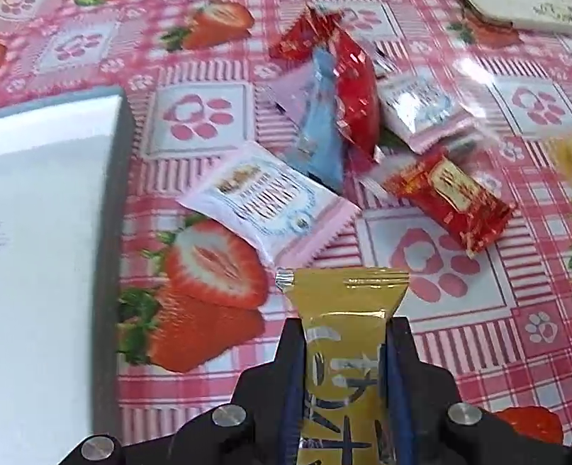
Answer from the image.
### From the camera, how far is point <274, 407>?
8 centimetres.

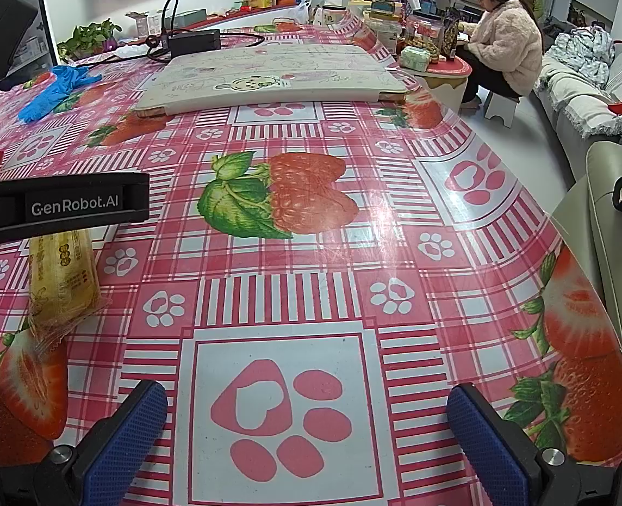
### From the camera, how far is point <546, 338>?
11 centimetres.

